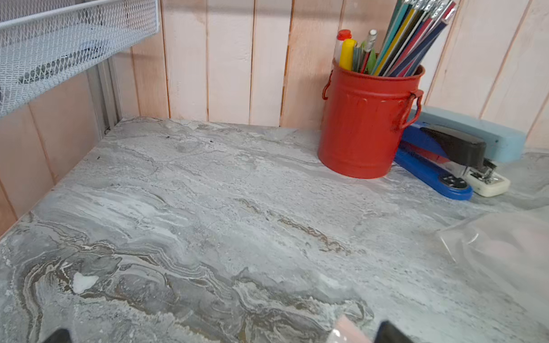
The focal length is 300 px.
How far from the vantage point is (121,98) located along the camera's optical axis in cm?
45.8

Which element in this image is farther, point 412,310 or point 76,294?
point 412,310

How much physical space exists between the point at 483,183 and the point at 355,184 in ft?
0.434

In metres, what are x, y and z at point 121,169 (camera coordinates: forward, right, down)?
(0.343, -0.187, -0.002)

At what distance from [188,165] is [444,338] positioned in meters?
0.280

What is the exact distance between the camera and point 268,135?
44.3 centimetres

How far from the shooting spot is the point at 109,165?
349 mm

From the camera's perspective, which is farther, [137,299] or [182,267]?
[182,267]

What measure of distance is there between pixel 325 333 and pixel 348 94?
0.698ft

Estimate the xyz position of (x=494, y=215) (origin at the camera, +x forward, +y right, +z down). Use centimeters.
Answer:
(34.5, 21.4, 4.1)

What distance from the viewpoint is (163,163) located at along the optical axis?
36.0 cm

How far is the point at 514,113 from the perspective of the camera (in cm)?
47.2

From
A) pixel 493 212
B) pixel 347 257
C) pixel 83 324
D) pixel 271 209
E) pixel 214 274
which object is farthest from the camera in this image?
pixel 493 212

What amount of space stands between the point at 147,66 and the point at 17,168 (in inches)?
8.71

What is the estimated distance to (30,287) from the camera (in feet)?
0.694

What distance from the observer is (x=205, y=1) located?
15.69 inches

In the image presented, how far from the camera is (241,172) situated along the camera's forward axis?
1.185 feet

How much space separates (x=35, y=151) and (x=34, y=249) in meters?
0.170

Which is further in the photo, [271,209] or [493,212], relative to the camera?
[493,212]

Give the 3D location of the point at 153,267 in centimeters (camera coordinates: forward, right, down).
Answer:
(24.3, -10.3, 7.6)

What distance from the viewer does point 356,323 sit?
9.03 inches

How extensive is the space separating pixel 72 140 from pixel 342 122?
36.6cm

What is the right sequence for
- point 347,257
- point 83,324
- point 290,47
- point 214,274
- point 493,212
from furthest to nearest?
point 290,47, point 493,212, point 347,257, point 214,274, point 83,324
